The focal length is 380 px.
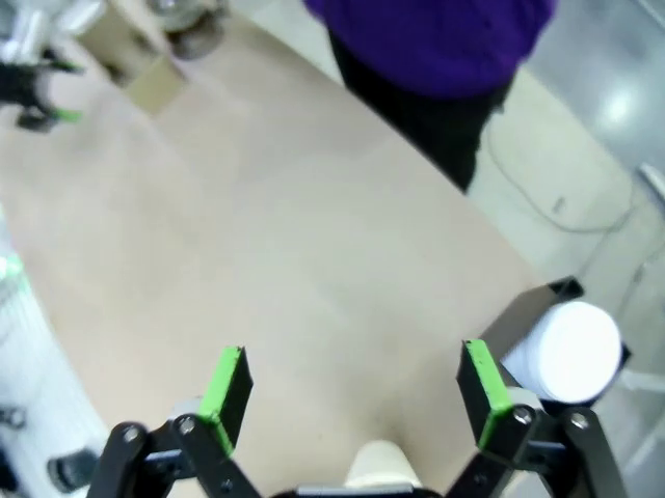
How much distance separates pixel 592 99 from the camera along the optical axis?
1430 millimetres

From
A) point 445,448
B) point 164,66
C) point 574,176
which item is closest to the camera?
point 445,448

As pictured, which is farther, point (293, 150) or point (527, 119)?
point (527, 119)

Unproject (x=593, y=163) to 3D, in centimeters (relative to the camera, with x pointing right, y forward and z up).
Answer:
(116.2, 136.3, 41.7)

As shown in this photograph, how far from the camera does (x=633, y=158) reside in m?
1.342

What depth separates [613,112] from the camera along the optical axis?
4.602 feet

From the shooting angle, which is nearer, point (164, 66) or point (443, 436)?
point (443, 436)

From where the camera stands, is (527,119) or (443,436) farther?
(527,119)

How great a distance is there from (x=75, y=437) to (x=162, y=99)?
0.683 metres

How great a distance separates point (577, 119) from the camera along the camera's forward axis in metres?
1.416

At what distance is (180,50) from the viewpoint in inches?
21.07

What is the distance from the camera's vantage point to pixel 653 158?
52.08 inches

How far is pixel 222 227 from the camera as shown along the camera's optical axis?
0.489m

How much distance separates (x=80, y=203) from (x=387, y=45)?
521mm

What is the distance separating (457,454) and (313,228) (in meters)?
0.339

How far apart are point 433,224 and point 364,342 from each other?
170 millimetres

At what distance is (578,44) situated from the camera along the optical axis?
150.5cm

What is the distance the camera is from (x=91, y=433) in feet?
1.951

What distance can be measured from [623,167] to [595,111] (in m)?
0.307

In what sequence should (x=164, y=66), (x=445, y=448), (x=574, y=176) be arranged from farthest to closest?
1. (x=574, y=176)
2. (x=164, y=66)
3. (x=445, y=448)

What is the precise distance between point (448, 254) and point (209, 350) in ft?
1.067

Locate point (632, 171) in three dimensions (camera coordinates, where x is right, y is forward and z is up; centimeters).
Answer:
(139.5, 133.0, 39.8)

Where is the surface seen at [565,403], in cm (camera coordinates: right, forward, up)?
(21.4, 28.3, -13.4)
